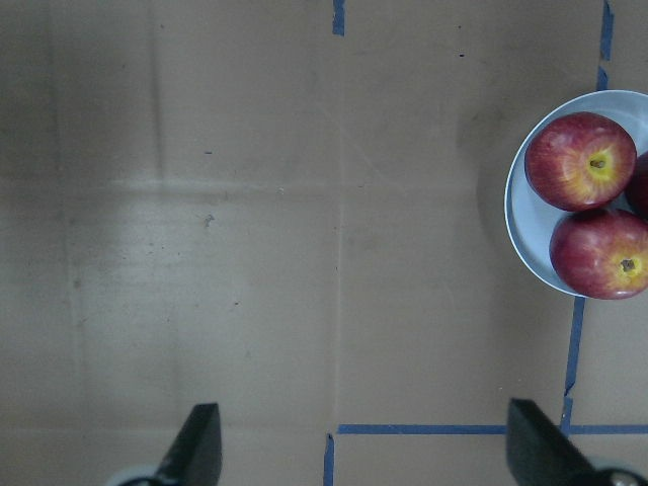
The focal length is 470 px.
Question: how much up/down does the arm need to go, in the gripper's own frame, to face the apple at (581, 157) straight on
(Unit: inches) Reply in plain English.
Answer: Nudge it 4 inches up.

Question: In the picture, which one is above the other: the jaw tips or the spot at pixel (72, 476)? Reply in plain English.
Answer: The jaw tips appear above the spot at pixel (72, 476) in the picture.

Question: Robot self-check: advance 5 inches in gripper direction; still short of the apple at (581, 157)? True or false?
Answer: True

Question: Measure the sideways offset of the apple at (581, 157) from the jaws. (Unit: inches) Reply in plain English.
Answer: Probably 7 inches to the right.

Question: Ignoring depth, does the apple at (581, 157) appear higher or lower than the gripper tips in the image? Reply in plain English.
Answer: In the image, the apple at (581, 157) appears higher than the gripper tips.

